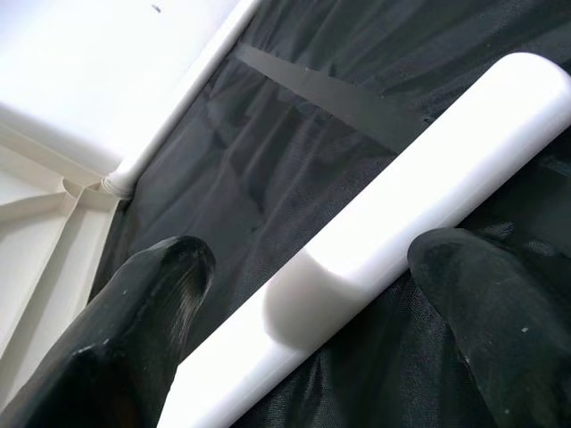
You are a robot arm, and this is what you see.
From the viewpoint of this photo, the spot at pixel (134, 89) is sixty-one centimetres away.
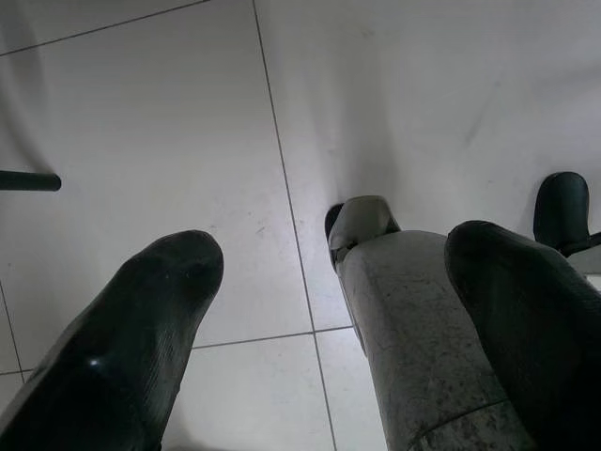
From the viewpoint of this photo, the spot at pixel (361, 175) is fifty-eight centimetres away.
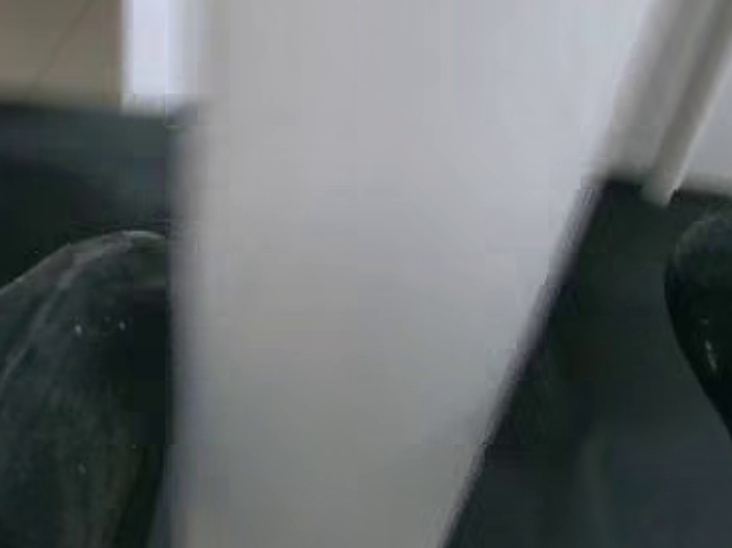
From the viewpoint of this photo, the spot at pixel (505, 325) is eight centimetres away.
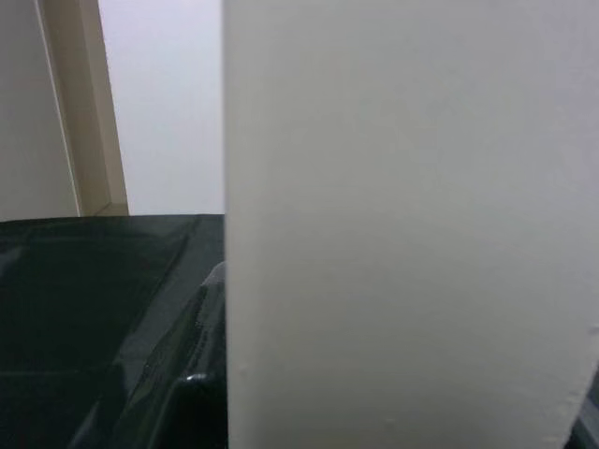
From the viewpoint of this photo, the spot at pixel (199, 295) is eight centimetres away.
